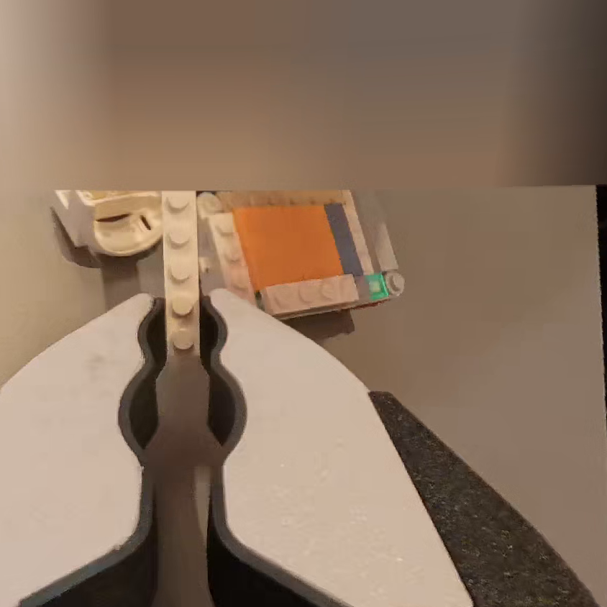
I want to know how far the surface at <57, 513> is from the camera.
68 mm
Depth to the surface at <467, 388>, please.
242 mm
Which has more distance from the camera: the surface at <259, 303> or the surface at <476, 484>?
the surface at <259, 303>
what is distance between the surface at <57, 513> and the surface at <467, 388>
197 mm
